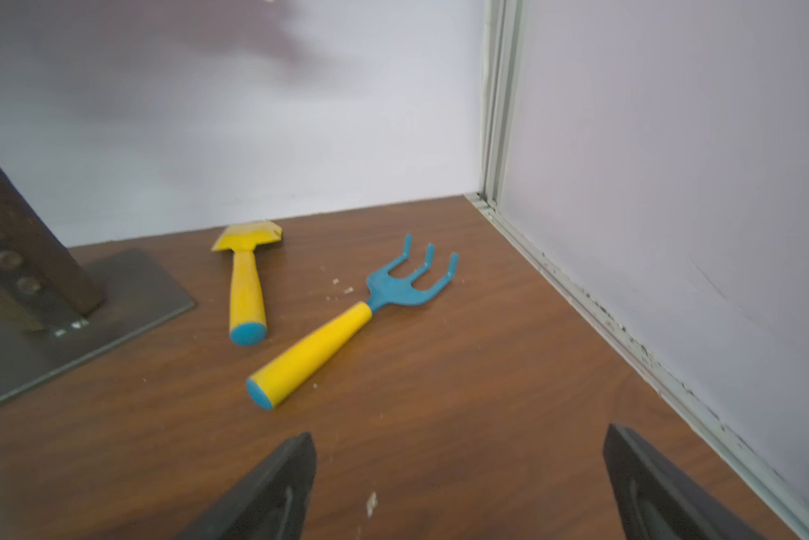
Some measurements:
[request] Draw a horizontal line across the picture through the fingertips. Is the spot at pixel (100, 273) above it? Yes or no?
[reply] Yes.
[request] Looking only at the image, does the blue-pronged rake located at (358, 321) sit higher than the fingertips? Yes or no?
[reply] Yes.
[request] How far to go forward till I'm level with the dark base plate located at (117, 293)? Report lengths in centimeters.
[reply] About 20.2 cm along the axis.
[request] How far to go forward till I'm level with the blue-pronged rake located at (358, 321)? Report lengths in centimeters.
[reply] About 16.8 cm along the axis.
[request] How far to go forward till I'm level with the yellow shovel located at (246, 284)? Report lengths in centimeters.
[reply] About 19.7 cm along the axis.
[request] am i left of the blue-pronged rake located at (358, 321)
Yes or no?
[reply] No.
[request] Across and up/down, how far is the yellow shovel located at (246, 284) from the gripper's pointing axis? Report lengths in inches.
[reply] In the gripper's own frame, pointing the fingers straight at the yellow shovel located at (246, 284) calls for a shift of 7.7 in left and 2.0 in down.
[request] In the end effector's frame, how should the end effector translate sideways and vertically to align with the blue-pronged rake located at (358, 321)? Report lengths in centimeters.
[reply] You'd move 8.3 cm left and 7.2 cm down.
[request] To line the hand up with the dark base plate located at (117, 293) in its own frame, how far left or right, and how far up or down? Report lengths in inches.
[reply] Move the gripper 13.1 in left and 2.5 in down.
